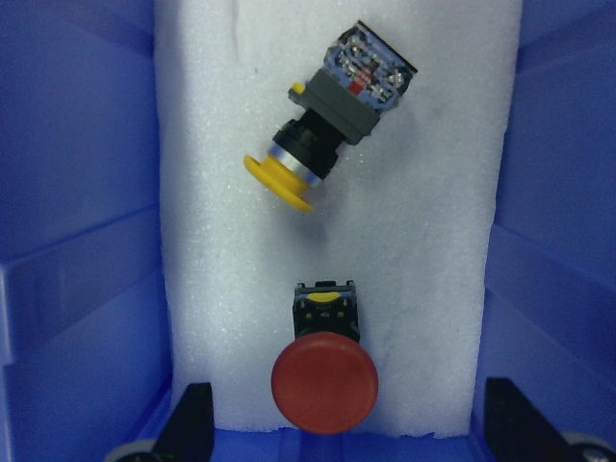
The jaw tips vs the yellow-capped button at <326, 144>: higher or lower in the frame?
lower

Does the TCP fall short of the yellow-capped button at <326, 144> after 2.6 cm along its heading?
yes

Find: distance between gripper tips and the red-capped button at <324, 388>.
roughly 0.9 cm

